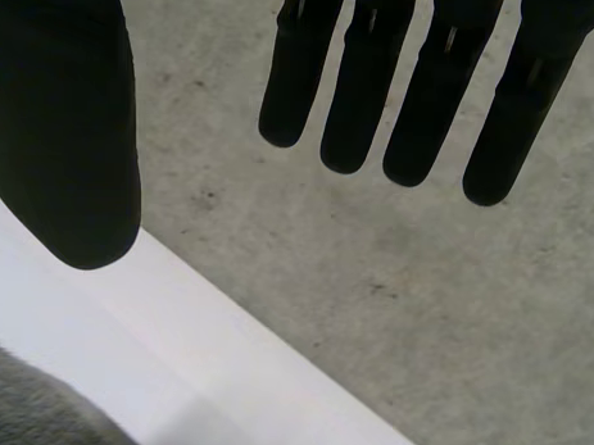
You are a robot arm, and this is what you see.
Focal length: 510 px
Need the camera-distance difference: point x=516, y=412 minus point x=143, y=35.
about -0.074 m

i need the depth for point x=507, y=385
about 0.479 m

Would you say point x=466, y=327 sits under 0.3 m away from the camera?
no

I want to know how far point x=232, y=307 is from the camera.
about 0.521 m

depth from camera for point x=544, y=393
about 0.471 m

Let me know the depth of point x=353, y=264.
about 0.511 m

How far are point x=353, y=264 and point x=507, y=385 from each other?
about 0.189 m

